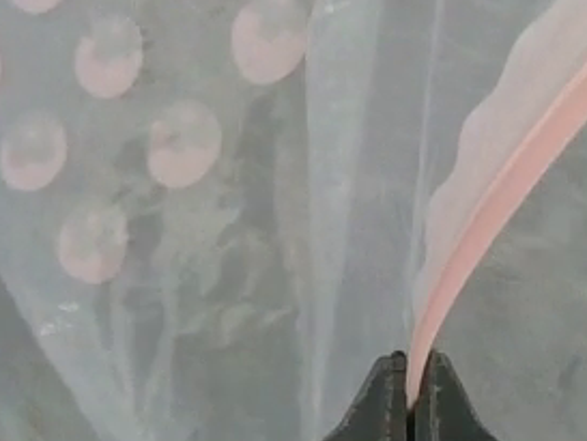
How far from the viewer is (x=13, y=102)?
28.9 centimetres

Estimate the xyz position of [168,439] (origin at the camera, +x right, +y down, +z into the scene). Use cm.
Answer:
(-3.7, 6.7, 26.1)

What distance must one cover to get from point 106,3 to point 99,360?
0.368 feet

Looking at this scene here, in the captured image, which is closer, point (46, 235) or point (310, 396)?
point (310, 396)

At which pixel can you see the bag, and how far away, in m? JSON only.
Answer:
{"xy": [134, 31], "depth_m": 0.277}

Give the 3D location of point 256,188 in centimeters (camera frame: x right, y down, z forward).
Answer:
(-1.0, -0.9, 25.8)

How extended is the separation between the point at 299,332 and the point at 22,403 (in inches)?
3.73

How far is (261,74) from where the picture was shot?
261mm

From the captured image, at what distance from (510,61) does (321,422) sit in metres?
0.117

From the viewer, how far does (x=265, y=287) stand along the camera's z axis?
25.5cm

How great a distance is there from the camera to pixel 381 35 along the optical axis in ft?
0.817

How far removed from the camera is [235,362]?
0.841 ft

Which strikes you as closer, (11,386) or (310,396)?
(310,396)

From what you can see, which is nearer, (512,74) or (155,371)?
(512,74)

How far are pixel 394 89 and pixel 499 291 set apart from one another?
66 mm

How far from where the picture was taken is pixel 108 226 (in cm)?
27.4

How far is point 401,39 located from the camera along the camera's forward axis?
0.246 meters

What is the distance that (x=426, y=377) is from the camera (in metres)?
0.128
